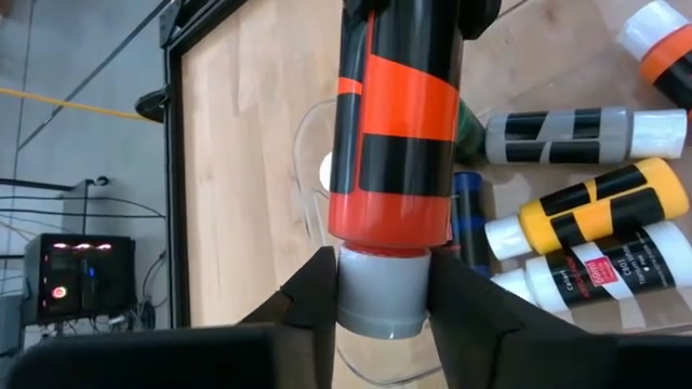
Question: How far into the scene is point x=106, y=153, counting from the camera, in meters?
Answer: I'd say 2.797 meters.

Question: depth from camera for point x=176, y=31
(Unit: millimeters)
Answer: Maybe 525 millimeters.

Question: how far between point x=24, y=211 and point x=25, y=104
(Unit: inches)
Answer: Best guess: 83.1 inches.

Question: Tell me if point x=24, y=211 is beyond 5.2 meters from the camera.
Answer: nope

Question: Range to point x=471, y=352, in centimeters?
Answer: About 7.5 centimeters from the camera.

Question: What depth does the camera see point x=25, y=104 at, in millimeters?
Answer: 4033 millimeters or so.

